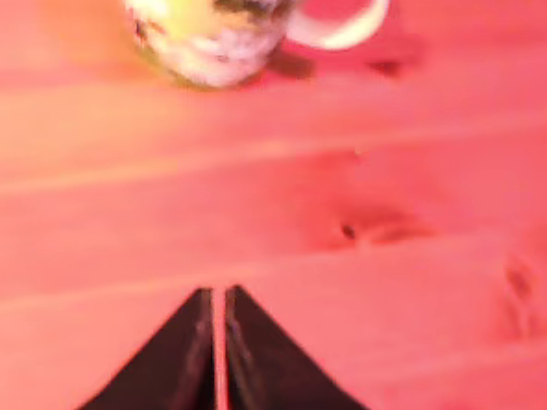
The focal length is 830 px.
Is the camera closer to pixel (241, 0) than to pixel (63, 36)? Return a boolean.
true

Any idea how far pixel (241, 0) is from pixel (468, 102) (inches)? Roughly is fine.
5

i need the depth for pixel (261, 143)
Use inches. Roughly is fine.
14

Depth reading at pixel (182, 396) (inches)? Roughly is fine.
4

Report the depth value at pixel (224, 82). Use inches. Roughly is fine.
14

In terms of distance from the camera, does pixel (281, 4) exceed pixel (468, 102)? Return a boolean.
false

Any idea how far pixel (281, 4) is from pixel (224, 82) (inches)? Roughly is fine.
2

